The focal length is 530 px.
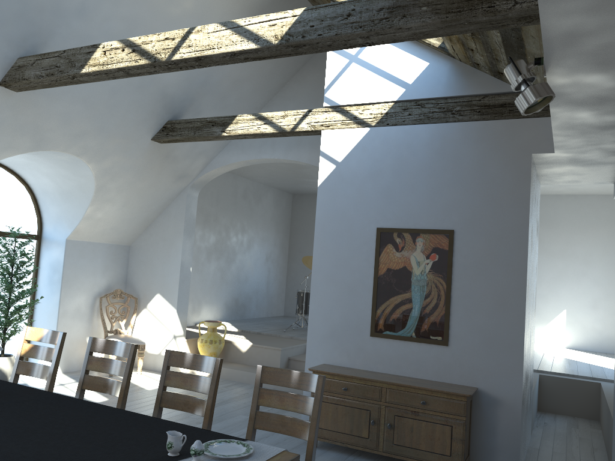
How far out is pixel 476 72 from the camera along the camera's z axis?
4.90 meters

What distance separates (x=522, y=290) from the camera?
179 inches

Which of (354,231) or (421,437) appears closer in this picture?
(421,437)

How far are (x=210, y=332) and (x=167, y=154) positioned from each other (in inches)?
107

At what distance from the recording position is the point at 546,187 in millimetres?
9751

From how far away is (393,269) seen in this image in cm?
506

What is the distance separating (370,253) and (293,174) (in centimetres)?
531

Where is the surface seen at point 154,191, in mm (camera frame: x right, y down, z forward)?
(-2154, -554, 7505)

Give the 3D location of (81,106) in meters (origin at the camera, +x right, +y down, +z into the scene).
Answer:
(-2.37, -1.30, 5.58)

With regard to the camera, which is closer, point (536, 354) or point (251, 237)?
point (536, 354)

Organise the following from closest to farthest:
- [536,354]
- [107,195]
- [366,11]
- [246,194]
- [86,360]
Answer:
[366,11] < [86,360] < [107,195] < [536,354] < [246,194]

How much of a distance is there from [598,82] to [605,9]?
860 millimetres

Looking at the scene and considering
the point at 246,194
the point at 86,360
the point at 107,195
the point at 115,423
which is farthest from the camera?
the point at 246,194

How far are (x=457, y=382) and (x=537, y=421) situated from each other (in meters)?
2.48

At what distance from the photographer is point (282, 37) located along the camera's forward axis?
139 inches

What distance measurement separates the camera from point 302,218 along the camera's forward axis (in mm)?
12808

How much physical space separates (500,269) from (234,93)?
401cm

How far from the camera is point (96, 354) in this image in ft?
25.4

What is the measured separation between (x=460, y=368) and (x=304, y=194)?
8518 millimetres

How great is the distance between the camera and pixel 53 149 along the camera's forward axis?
5.82 metres

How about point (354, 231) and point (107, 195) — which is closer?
point (354, 231)

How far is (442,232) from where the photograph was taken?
4.88 meters

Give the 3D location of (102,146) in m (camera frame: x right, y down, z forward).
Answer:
(-2.39, -0.98, 6.22)
